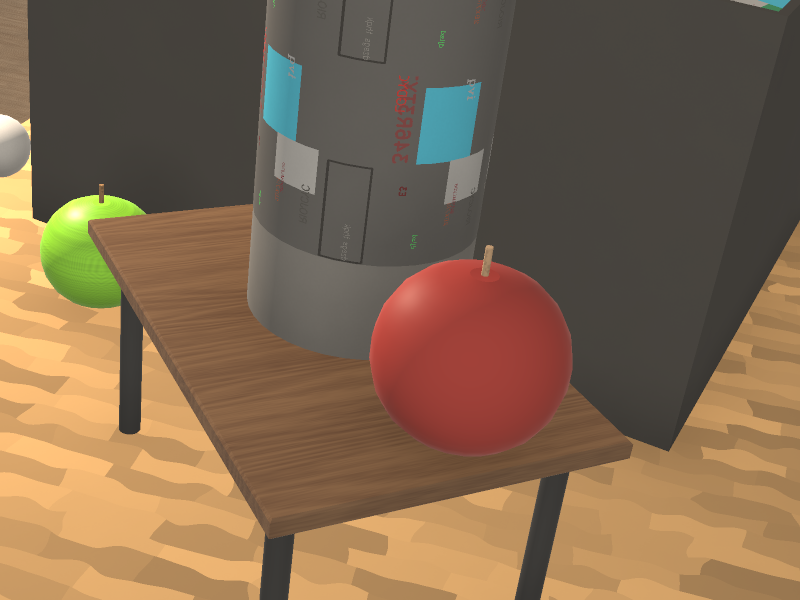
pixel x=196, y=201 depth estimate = 69 centimetres
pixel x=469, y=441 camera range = 40 centimetres
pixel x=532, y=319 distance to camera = 40 centimetres
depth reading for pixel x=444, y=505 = 56 centimetres
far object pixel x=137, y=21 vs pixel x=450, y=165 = Pixel x=137, y=21
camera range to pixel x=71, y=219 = 64 centimetres
